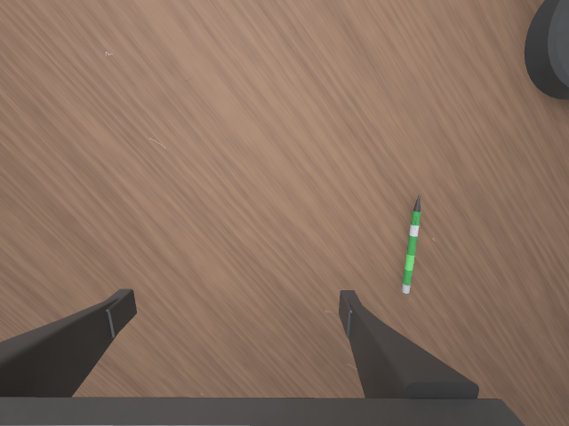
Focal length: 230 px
Work out whether the surface at (26, 304) or the surface at (341, 136) is the more distant one.
=> surface at (26, 304)
Distance between the surface at (26, 304) and the surface at (91, 250) please
In mm, please. Leave out the unit.
=> 99
The pen near (412, 247) is how far from the camera? In mm, please. Leave out the unit.
=> 216
How far do you reckon the surface at (78, 116) is from the pen near (412, 247)? In mm, please. Leave out the unit.
=> 319
Which is at a greater distance from the camera, the surface at (78, 116) or the surface at (402, 313)?
=> surface at (402, 313)
is the surface at (186, 27) nearer to camera compared to the surface at (91, 250)
Answer yes or no.
=> Yes
distance the surface at (345, 116) and the surface at (186, 27)
In mm, please. Leave out the unit.
=> 147
Estimate the distance between the camera and the surface at (345, 116). In mm, please. Leave out the unit.
=> 198
